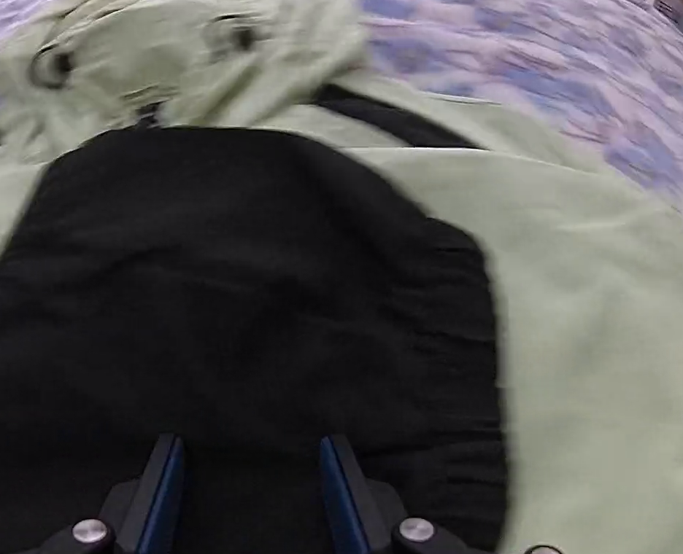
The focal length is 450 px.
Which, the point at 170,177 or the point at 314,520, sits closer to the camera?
the point at 314,520

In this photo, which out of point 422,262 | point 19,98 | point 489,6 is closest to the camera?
point 422,262

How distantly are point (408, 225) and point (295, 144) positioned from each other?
55 millimetres

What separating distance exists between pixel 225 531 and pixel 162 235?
96mm

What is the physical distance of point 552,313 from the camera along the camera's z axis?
5.67 inches

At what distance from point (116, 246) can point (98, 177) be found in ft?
0.136

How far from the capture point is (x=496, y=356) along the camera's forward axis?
0.445 ft

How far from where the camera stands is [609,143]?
0.242 m

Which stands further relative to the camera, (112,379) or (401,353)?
(401,353)

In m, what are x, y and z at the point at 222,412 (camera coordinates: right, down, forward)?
(-0.032, 0.037, 0.116)

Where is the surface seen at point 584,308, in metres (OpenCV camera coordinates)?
(0.088, 0.009, 0.144)

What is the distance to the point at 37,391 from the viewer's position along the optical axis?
0.106 metres

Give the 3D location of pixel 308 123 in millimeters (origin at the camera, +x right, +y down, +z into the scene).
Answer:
(-13, -70, 196)

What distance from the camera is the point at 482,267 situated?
0.153m

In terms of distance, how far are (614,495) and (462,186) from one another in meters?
0.125

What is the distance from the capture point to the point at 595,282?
0.488ft

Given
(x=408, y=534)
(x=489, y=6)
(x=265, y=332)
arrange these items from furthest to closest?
(x=489, y=6) → (x=265, y=332) → (x=408, y=534)

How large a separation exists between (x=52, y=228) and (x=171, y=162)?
5.3 centimetres

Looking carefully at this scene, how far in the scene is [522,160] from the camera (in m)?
0.187

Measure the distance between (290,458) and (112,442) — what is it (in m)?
0.051

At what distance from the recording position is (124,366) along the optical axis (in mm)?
116

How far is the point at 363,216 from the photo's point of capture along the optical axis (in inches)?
6.14

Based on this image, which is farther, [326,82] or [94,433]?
[326,82]
